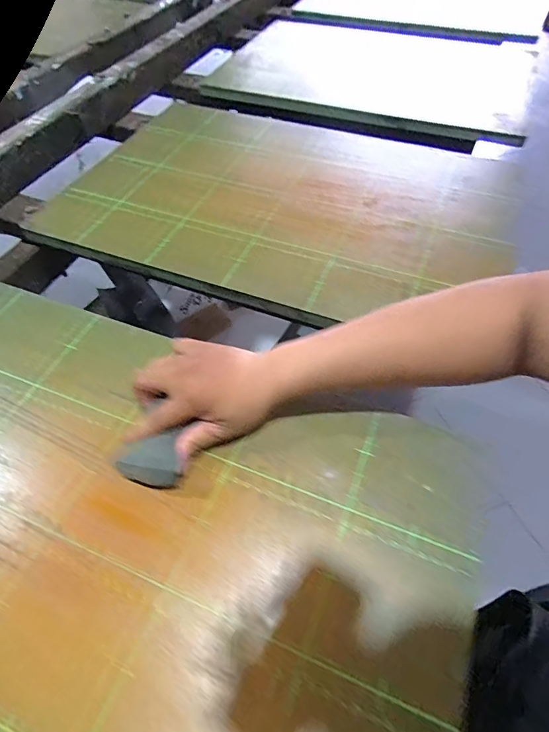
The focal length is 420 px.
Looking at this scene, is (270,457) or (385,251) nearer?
(270,457)

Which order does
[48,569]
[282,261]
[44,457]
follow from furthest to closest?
1. [282,261]
2. [44,457]
3. [48,569]

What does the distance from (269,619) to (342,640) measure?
0.050 metres

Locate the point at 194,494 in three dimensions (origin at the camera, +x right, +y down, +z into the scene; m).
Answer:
(-0.064, 0.103, 0.334)

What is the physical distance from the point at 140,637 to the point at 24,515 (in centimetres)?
13.2

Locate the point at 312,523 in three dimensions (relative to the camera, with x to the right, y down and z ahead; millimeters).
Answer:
(29, 120, 321)

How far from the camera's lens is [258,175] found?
62.2 cm

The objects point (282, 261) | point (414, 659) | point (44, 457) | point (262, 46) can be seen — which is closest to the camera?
point (414, 659)

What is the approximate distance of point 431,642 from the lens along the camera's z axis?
0.276 meters

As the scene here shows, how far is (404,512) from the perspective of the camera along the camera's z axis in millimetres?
326

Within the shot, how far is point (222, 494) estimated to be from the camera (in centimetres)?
33.5

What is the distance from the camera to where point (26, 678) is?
265 mm

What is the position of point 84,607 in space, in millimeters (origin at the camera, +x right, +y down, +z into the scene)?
(-130, 166, 288)

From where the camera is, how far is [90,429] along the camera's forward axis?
0.369 m

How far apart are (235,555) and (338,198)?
18.55 inches

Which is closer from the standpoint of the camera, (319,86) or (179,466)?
(179,466)

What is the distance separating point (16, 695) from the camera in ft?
0.852

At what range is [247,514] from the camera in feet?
1.068

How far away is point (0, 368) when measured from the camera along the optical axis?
40.8cm

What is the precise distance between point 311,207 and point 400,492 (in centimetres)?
39.3

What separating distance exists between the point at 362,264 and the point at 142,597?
0.402 meters

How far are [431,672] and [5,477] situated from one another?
13.65 inches
